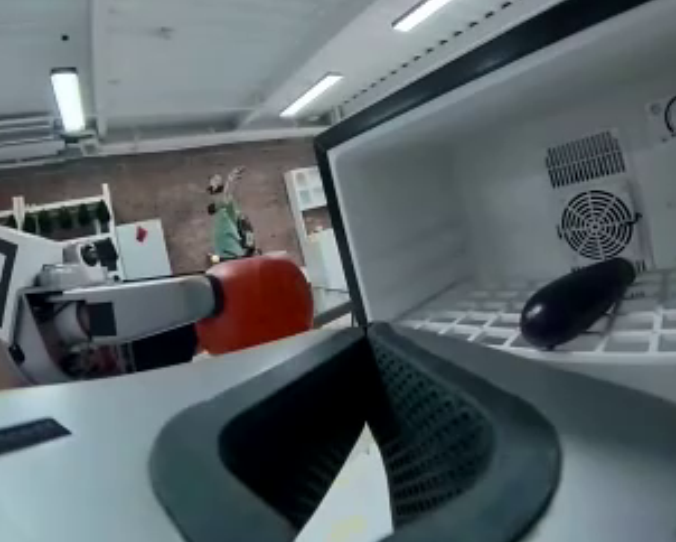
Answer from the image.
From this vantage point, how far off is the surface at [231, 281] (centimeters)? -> I'd say 20.7 centimeters.
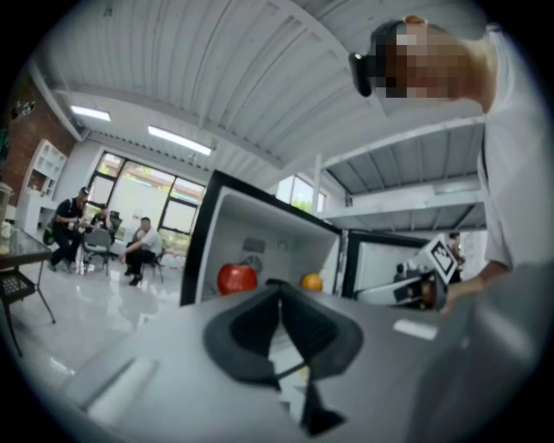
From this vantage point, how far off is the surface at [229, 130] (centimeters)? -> I'd say 191.0 centimeters.
